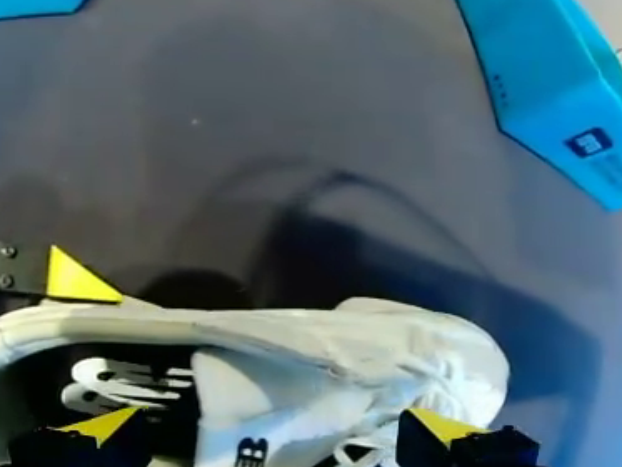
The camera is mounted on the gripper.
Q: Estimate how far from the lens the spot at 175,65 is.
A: 207 mm
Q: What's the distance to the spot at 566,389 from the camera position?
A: 306 mm
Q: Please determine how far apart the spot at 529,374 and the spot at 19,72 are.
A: 496 mm
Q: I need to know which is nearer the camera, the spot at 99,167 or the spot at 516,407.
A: the spot at 99,167
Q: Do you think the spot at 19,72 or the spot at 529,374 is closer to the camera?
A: the spot at 19,72
